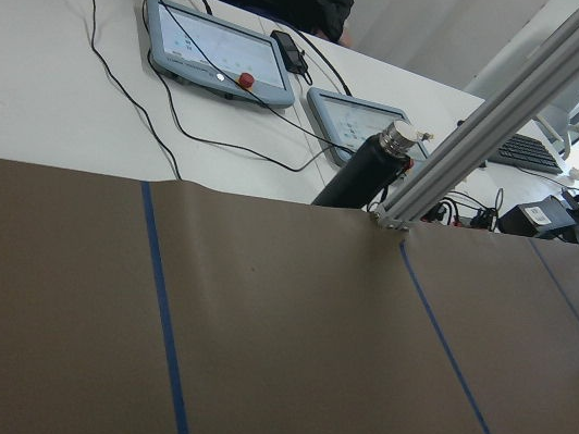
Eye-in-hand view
Query: how far is the surface at [458, 311] from the surface at [353, 67] in real life
I need it in cm.
Result: roughly 80.3 cm
Query: How far back from the lens is the surface at [209, 201] (cm)?
Result: Maybe 62.7 cm.
Query: Please tell me the depth of the surface at [458, 311] as seen from the camera. I need it in cm.
Result: The surface at [458, 311] sits about 76.4 cm away.
Query: If you measured from the camera, how much farther would the surface at [353, 67] be than the surface at [522, 277] (cm)?
Result: Estimated 42.8 cm.
Query: camera distance: the surface at [297, 212] less than the surface at [47, 226]?
Result: no
Query: Can you tell if the surface at [333, 22] is more than 380 cm away from the camera?
Result: no
